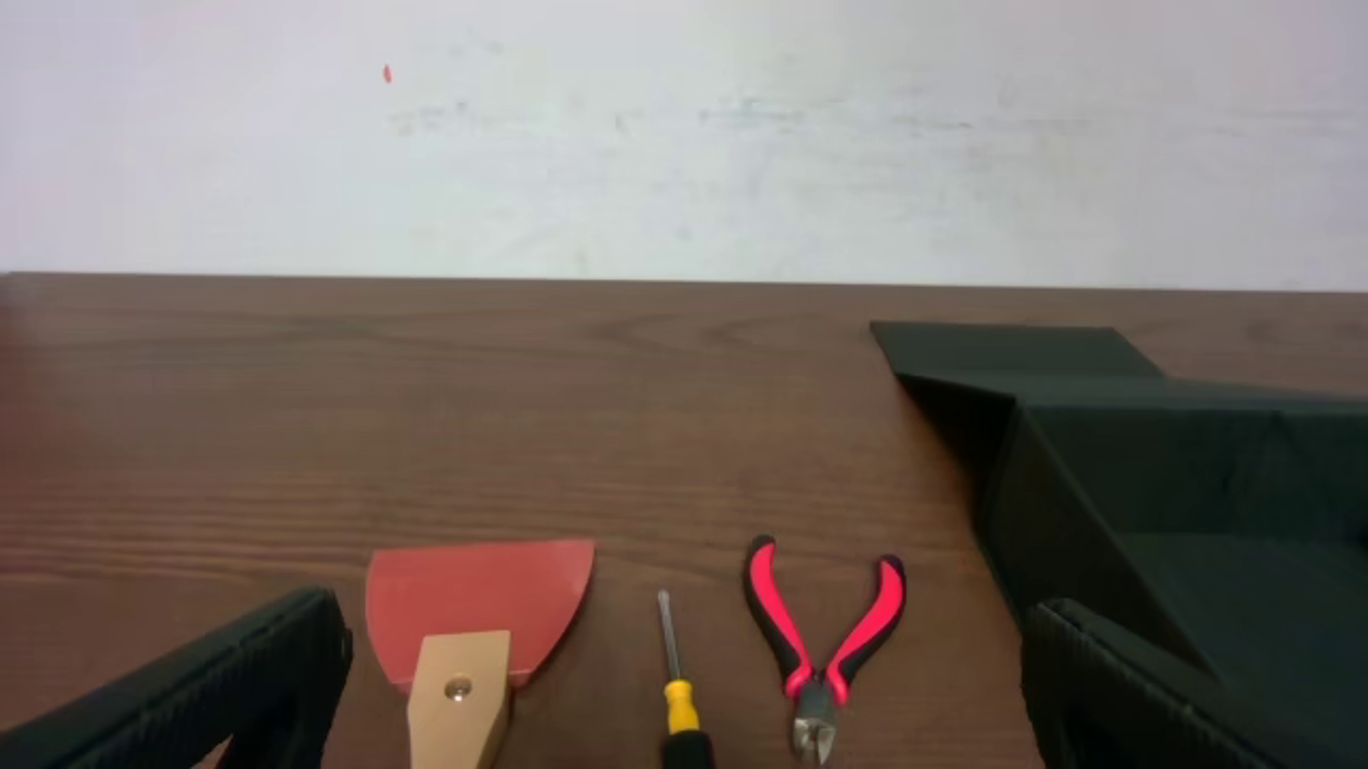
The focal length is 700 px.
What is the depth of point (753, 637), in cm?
29.8
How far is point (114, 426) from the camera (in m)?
0.418
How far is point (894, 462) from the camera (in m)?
0.408
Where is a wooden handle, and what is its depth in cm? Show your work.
Position in the image: (458, 695)
Endpoints: (409, 699), (507, 699)
Size in the image = 507 - 409 = 98 px
True size ≈ 3.5 cm
Distance from the camera = focal length × true size / size in the image = 700 × 3.5 / 98 = 25.0 cm
